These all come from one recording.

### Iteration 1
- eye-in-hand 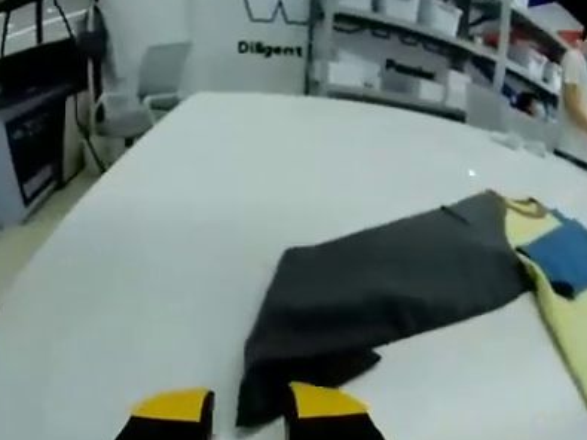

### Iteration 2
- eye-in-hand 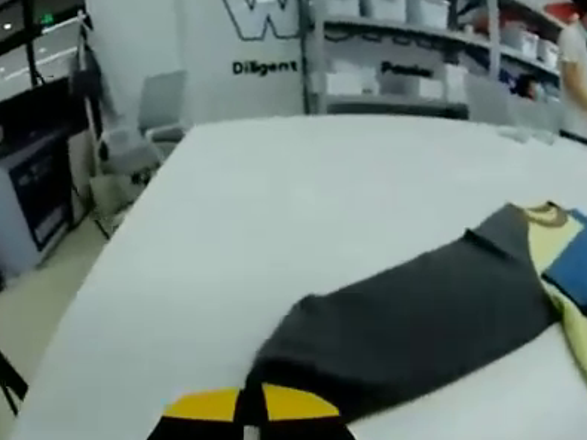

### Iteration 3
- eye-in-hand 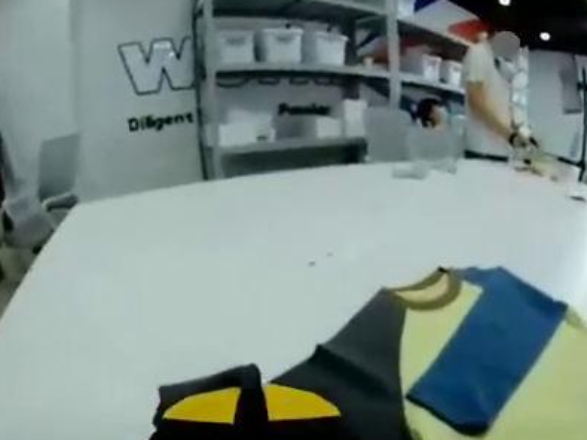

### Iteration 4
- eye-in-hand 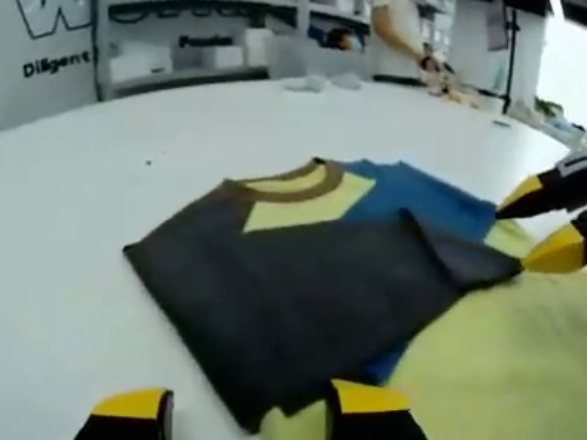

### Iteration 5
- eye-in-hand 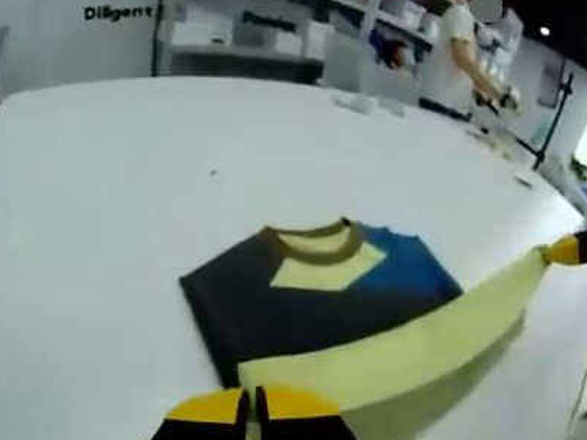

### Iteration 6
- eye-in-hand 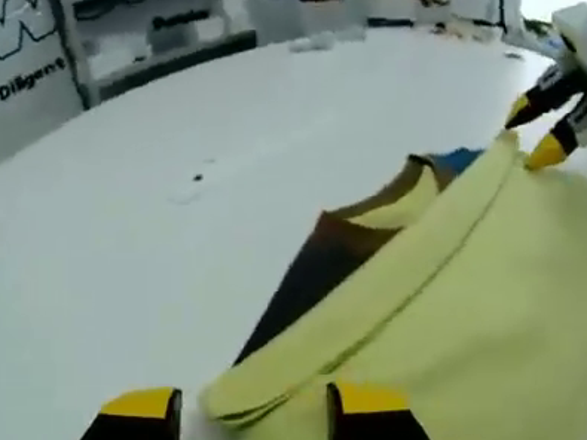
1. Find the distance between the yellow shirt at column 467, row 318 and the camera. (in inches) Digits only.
5.7
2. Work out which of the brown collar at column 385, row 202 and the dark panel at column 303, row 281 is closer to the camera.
dark panel
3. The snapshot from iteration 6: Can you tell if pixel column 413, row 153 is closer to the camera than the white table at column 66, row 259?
Nope.
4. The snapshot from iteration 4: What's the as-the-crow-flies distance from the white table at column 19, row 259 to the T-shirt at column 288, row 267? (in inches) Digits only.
8.4
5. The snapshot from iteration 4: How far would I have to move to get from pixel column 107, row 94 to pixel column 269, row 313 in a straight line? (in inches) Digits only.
76.5
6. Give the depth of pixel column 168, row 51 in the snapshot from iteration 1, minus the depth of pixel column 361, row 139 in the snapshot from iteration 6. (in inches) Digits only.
56.4
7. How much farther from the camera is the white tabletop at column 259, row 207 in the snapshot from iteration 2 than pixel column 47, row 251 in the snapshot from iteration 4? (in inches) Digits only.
7.7
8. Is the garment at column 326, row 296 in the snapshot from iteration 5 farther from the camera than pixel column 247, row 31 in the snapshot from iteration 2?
Nope.
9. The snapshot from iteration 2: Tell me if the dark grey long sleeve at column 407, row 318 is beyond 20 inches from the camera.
Nope.
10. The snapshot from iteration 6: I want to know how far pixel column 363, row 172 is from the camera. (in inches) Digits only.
10.8
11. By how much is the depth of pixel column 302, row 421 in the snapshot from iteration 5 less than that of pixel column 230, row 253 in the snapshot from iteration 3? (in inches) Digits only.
16.6
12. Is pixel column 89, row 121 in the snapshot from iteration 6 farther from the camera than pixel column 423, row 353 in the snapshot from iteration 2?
Yep.
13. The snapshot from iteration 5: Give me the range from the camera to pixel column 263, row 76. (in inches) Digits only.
102.7
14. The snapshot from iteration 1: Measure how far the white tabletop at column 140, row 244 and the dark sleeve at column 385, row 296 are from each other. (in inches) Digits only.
7.2
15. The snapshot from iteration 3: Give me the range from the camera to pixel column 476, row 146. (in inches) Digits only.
63.2
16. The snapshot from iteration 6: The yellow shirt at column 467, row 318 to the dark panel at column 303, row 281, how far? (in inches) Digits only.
3.8
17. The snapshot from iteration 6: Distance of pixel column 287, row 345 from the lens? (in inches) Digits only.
5.5
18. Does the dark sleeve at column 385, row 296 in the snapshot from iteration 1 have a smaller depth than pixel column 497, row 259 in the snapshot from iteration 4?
Yep.
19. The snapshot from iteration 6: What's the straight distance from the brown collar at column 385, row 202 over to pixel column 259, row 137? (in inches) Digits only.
7.0
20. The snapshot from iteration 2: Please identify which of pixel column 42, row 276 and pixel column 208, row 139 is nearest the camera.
pixel column 208, row 139
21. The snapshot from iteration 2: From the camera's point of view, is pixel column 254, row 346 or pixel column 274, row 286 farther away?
pixel column 274, row 286
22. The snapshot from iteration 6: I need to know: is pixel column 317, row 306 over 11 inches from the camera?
Nope.
